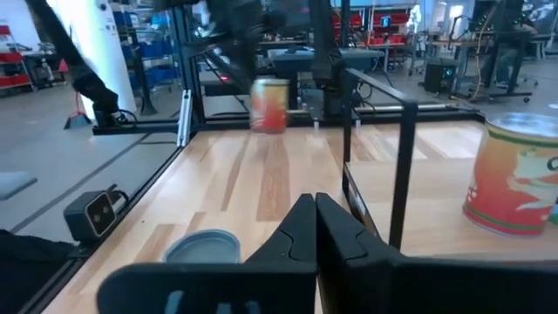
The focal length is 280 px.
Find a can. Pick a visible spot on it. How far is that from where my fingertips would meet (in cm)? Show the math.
Where the fingertips would meet: at (309, 207), depth ≈ 10.9 cm
Can: at (510, 201), depth ≈ 25.3 cm
Forward = object depth - fingertip depth = 25.3 - 10.9 = 14.4 cm
Right of the fingertips ≈ 19.6 cm
Down from the fingertips ≈ 1.9 cm
Straight-line distance = √(forward² + right² + down²) = √(14.4² + 19.6² + 1.9²) = 24.4 cm
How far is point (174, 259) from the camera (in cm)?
24.2
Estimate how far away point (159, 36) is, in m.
4.765
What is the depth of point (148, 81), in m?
4.802
